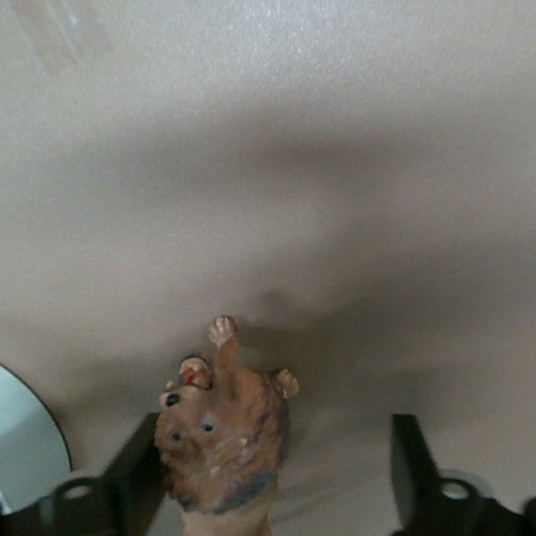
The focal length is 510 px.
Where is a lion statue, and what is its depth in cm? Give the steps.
Location: (224, 442)
Endpoints: (157, 427), (289, 448)
Size in pixels = √((289 − 157)² + (448 − 427)²) = 134 px
Real size ≈ 3.6 cm
Distance = focal length × real size / size in pixels = 510 × 3.6 / 134 = 13.7 cm
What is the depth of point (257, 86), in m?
0.161
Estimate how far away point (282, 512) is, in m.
0.210
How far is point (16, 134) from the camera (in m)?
0.164
